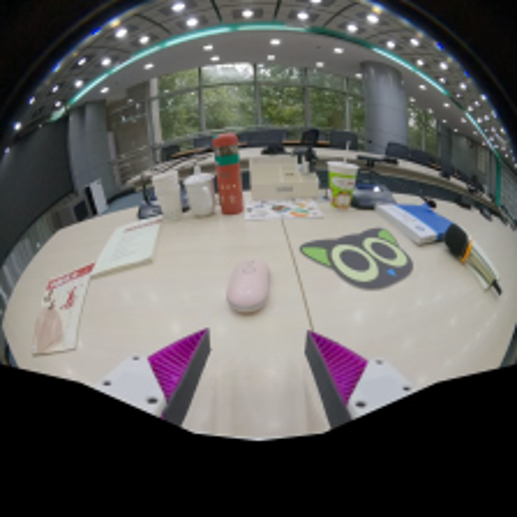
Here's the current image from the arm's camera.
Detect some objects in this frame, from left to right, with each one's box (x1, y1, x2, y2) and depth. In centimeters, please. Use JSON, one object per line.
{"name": "white cup", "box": [152, 171, 182, 222], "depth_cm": 48.3}
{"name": "white mug", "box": [185, 173, 215, 217], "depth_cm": 48.7}
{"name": "red bottle", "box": [212, 134, 245, 215], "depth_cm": 48.9}
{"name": "pink computer mouse", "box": [226, 261, 270, 312], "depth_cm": 28.6}
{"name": "sticker sheet", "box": [245, 198, 323, 222], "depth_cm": 55.8}
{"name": "beige box", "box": [249, 155, 319, 201], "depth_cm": 62.3}
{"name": "cat face mouse pad", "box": [300, 228, 413, 289], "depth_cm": 34.9}
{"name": "green paper cup", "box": [328, 162, 358, 210], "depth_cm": 46.6}

